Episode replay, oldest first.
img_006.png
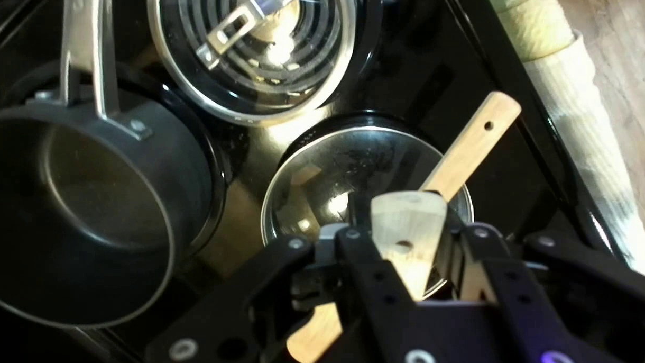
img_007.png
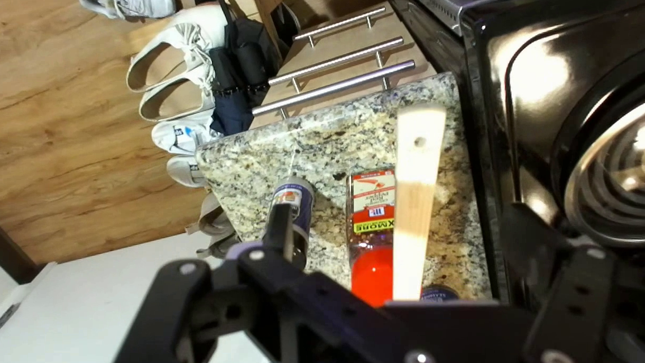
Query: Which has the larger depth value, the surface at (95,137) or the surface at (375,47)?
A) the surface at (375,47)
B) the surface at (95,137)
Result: B) the surface at (95,137)
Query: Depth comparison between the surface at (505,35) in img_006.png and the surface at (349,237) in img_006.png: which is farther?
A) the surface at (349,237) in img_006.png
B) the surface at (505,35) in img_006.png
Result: B) the surface at (505,35) in img_006.png
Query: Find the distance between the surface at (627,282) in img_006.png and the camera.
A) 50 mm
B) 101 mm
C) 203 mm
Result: B) 101 mm
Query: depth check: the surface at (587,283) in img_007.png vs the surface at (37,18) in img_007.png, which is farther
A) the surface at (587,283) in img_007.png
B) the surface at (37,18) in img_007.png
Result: B) the surface at (37,18) in img_007.png
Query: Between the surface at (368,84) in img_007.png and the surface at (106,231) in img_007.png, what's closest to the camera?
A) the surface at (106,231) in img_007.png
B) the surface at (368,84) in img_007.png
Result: B) the surface at (368,84) in img_007.png
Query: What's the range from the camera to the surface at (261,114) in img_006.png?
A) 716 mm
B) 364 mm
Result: B) 364 mm
